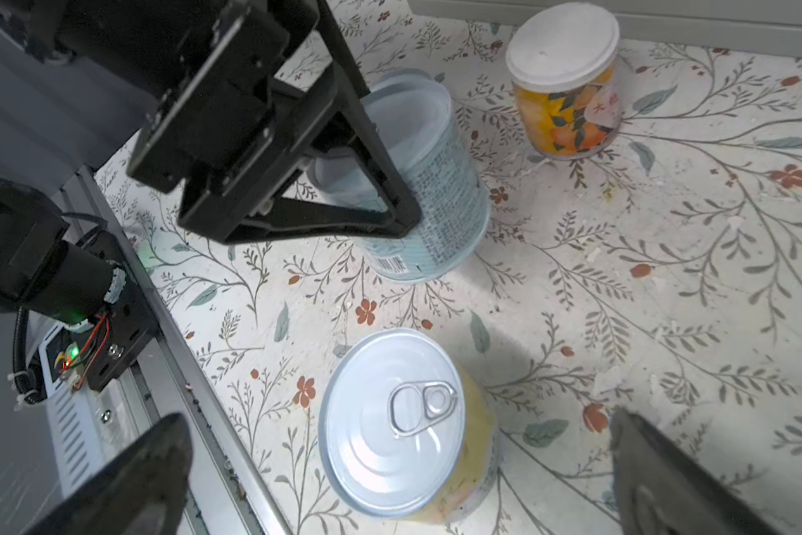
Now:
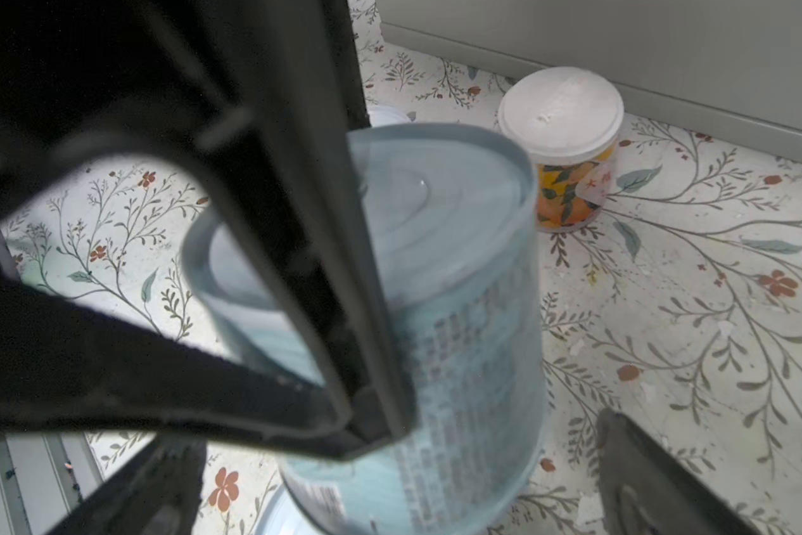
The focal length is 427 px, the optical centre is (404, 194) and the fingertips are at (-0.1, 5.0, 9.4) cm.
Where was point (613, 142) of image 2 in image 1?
[612, 64]
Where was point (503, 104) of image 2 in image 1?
[510, 48]
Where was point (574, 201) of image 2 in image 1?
[585, 126]
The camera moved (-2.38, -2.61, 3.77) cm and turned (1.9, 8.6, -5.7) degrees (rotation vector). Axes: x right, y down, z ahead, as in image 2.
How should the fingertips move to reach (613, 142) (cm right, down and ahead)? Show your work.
Same point in image 1: (612, 64)
Lens distortion: small
Corrected for the turn = (612, 64) rotated by (-1.9, -8.6, 5.7) degrees = (546, 103)
Disparity in x = 546 - 613 = -67 px
Pixels from centre = 546 - 404 = 142 px
Depth = (focal length × move right - pixels from centre × move ahead) / disparity = (427 × (-2.38) - 142 × 3.77) / (-67) = (-1016.26 - 535.34) / (-67) = -1551.6 / (-67) = 23.2 cm
Right of the camera ≈ 11.5 cm
Down from the camera ≈ -2.6 cm
Offset = (right, down, depth) - fingertips = (11.5, -2.6, 23.2) - (-0.1, 5.0, 9.4) = (11.6, -7.6, 13.8) cm
Between the fingers? no
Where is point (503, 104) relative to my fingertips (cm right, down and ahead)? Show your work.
Same point in image 1: (510, 48)
Lens distortion: small
Corrected for the turn = (510, 48) rotated by (-1.9, -8.6, 5.7) degrees = (456, 75)
Disparity in x = 456 - 503 = -47 px
Pixels from centre = 456 - 404 = 52 px
Depth = (focal length × move right - pixels from centre × move ahead) / disparity = (427 × (-2.38) - 52 × 3.77) / (-47) = (-1016.26 - 196.04) / (-47) = -1212.3 / (-47) = 25.8 cm
Right of the camera ≈ 6.1 cm
Down from the camera ≈ -5.1 cm
Offset = (right, down, depth) - fingertips = (6.1, -5.1, 25.8) - (-0.1, 5.0, 9.4) = (6.2, -10.1, 16.4) cm
Between the fingers? no
